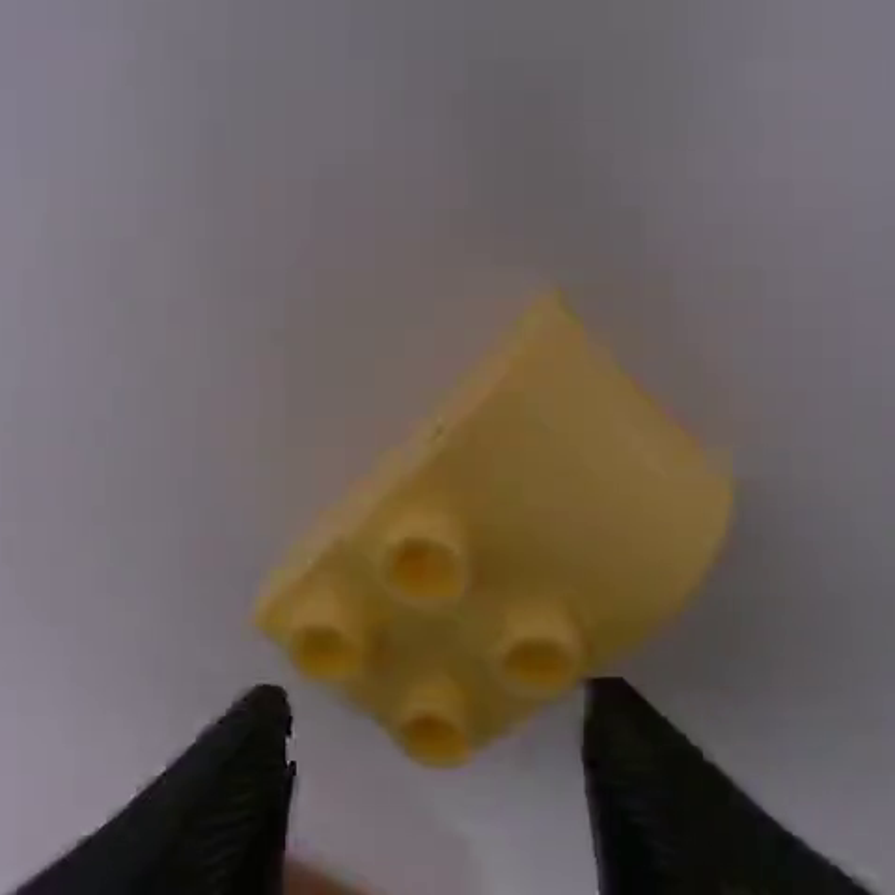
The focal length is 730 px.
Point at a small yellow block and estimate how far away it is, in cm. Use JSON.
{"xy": [549, 517], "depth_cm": 7.5}
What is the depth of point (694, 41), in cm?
6.9
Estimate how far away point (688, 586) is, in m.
0.077
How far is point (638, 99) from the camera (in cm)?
7.2
